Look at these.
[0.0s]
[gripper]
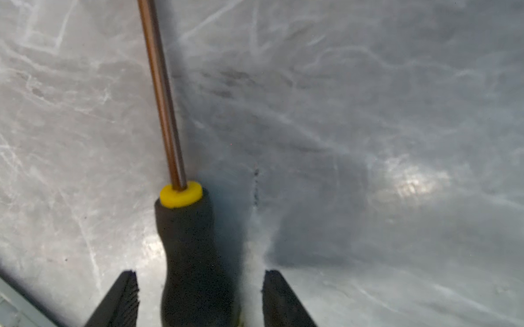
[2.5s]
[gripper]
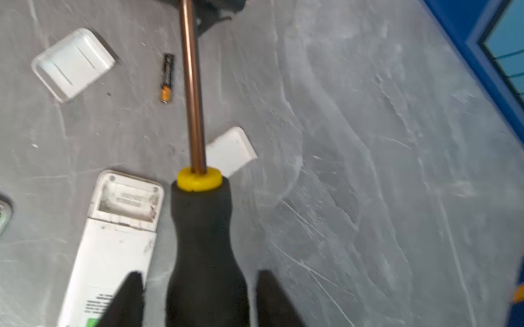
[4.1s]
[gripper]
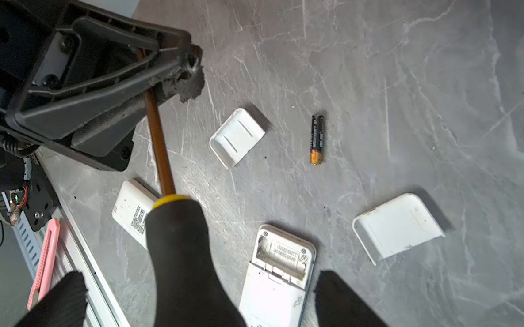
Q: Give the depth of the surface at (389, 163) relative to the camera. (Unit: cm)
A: 28.3
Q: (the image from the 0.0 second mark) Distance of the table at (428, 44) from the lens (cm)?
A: 8.6
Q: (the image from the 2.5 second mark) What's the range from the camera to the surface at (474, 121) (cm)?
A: 53.1
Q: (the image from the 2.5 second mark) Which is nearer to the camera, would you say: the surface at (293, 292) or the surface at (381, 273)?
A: surface at (293, 292)
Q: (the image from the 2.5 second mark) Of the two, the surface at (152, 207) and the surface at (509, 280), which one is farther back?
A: surface at (509, 280)
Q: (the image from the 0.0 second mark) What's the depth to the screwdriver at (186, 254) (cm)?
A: 9.0
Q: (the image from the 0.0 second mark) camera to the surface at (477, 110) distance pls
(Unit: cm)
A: 9.2
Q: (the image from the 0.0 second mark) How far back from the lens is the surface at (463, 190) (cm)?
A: 10.1
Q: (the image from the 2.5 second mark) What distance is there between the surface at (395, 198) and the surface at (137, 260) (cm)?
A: 32.0
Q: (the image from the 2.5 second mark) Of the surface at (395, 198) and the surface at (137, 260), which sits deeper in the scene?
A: surface at (395, 198)
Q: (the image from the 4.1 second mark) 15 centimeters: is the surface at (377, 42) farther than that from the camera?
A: yes
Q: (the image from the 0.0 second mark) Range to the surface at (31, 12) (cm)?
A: 8.0
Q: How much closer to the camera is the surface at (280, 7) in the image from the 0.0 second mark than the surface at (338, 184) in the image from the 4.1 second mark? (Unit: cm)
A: 21.5
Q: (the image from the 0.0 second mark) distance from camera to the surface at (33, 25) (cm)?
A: 8.2
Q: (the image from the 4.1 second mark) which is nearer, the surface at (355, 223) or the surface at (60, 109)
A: surface at (60, 109)
